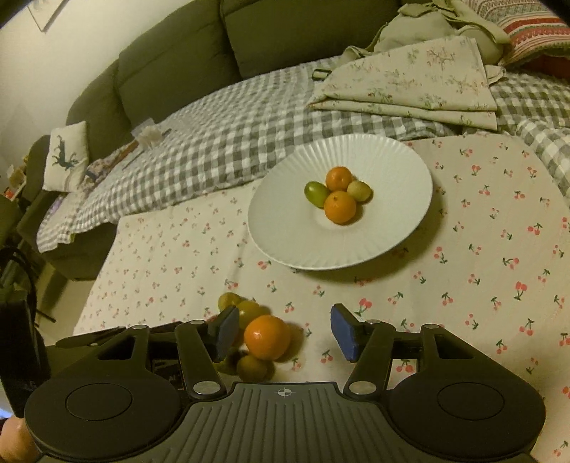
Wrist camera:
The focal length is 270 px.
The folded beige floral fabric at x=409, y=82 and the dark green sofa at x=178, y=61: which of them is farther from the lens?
The dark green sofa
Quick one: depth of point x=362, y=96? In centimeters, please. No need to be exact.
34 cm
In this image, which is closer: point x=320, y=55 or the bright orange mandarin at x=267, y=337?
The bright orange mandarin at x=267, y=337
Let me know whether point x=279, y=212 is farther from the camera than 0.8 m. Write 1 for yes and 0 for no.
0
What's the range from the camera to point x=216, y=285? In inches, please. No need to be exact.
13 in
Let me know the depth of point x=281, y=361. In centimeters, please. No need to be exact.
23 cm
